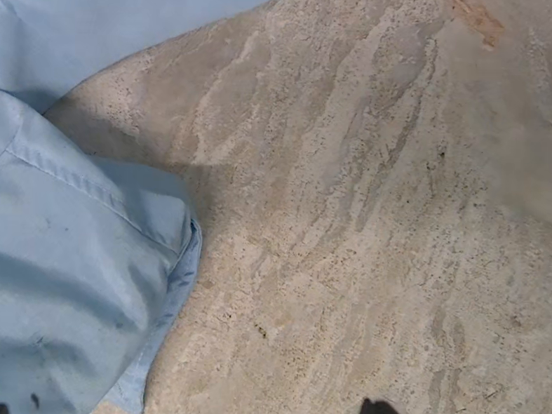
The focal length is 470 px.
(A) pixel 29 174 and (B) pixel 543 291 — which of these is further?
(B) pixel 543 291

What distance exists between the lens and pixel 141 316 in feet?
0.757

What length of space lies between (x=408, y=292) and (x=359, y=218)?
0.047 meters

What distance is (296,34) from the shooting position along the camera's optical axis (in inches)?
12.64

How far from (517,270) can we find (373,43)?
0.504ft

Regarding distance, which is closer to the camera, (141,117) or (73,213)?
(73,213)

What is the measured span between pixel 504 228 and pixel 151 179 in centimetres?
20.8

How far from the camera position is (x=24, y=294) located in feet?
0.716

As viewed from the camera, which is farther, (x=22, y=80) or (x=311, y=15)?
(x=311, y=15)

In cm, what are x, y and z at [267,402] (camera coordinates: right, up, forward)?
(-0.8, -10.0, 27.8)

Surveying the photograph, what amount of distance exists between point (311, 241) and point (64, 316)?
0.485ft

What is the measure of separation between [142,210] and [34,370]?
3.46 inches

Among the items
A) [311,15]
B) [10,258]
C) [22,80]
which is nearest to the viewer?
[10,258]

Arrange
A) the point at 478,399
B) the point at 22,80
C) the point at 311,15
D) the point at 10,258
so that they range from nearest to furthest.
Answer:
the point at 10,258, the point at 22,80, the point at 478,399, the point at 311,15

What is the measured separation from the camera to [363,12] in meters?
0.329

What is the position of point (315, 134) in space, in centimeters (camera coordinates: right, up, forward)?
(2.3, 4.4, 31.0)

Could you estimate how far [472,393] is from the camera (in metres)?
0.292

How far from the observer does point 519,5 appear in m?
0.342

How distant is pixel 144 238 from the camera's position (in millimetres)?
238

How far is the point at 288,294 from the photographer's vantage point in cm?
29.0

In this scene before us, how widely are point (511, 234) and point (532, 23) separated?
134 mm

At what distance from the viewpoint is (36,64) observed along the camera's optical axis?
26.0cm

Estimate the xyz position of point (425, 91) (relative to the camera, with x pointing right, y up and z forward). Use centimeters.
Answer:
(9.2, 7.1, 32.3)
